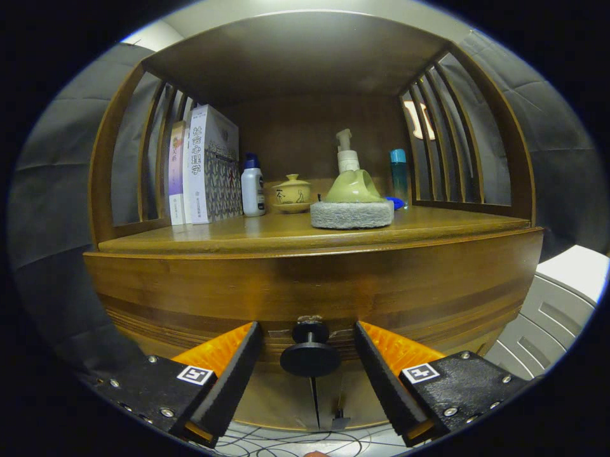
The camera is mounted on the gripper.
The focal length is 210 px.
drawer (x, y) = (313,298)
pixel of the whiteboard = Whiteboard not found
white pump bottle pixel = (346,152)
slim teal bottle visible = YES
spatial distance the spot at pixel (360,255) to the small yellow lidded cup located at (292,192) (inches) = 10.2
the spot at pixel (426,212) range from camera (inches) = 10.9
